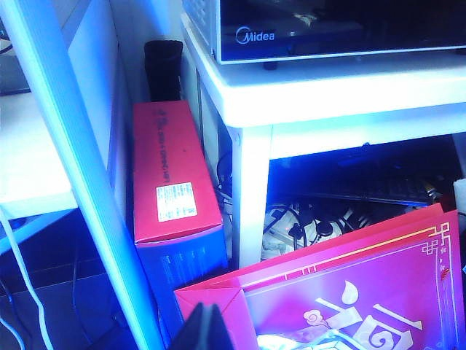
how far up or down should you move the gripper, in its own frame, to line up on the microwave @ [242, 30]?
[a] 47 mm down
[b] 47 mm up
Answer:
[b] 47 mm up
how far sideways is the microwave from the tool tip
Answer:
9 mm to the right
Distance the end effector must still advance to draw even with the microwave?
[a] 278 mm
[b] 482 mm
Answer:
[a] 278 mm
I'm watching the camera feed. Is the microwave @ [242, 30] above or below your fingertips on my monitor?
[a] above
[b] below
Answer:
[a] above
